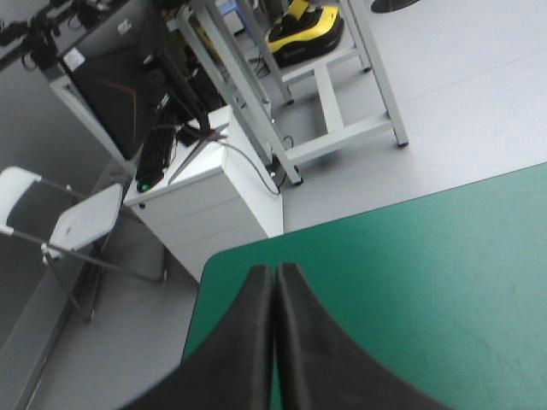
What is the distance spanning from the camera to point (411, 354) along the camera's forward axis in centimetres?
43.3

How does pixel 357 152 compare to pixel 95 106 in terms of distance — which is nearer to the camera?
pixel 95 106

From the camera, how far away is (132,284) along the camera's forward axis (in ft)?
7.051

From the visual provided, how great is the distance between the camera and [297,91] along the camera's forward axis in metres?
2.896

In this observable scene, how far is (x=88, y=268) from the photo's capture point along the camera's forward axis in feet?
7.967

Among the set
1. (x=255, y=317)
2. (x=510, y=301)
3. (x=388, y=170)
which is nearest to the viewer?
(x=255, y=317)

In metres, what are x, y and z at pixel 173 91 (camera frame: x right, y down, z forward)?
(-0.359, -0.342, 1.567)

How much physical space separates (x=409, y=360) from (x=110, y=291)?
2.038 m

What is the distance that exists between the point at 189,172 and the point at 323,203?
23.95 inches

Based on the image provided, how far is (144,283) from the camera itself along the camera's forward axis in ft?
6.973

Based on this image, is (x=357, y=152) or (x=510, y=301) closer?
(x=510, y=301)

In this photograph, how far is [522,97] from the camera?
5.855 ft

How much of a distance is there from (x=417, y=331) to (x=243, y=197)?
110.9 cm

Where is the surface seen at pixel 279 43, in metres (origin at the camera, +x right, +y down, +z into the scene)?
(0.073, -1.048, 3.166)

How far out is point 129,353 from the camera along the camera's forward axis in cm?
181.3

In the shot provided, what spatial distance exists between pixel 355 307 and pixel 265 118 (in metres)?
1.409

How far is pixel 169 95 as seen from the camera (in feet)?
5.246
